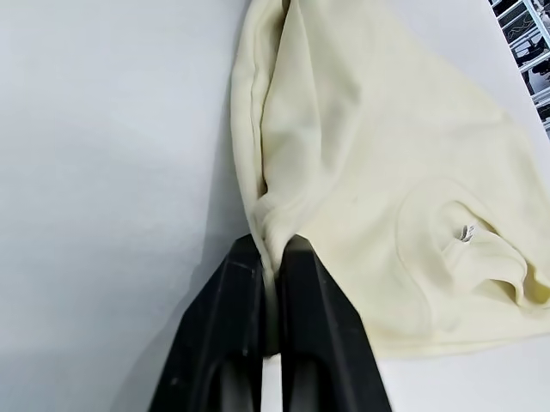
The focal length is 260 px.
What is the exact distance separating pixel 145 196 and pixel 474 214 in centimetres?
20.1

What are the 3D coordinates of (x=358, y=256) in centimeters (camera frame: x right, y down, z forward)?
(3.6, 1.5, 11.2)

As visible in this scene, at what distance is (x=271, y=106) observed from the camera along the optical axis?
9.7 cm

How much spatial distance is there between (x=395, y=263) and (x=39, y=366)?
130 millimetres

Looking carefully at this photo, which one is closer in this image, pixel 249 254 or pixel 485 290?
pixel 249 254

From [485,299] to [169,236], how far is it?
0.188m

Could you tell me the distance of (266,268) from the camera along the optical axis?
0.072 meters

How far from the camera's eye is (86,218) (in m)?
0.074

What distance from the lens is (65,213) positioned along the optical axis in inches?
2.82

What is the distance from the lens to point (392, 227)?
12.6 centimetres

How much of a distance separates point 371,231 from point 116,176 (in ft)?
0.333

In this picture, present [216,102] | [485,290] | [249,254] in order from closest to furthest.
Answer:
1. [249,254]
2. [216,102]
3. [485,290]

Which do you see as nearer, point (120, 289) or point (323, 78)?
point (120, 289)

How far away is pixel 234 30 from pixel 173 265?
10.1 centimetres

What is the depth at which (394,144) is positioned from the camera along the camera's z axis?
14.2 cm

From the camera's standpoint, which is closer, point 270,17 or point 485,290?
point 270,17

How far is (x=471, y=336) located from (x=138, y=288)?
0.172m

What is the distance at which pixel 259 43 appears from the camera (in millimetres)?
107

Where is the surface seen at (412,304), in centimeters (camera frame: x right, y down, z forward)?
(6.3, 3.8, 12.0)

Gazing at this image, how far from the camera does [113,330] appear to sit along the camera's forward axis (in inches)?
2.84

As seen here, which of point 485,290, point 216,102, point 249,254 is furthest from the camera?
point 485,290

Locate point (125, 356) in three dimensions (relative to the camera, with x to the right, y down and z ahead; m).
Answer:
(-0.041, 0.038, 0.072)

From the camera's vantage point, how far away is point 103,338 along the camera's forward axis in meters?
0.071
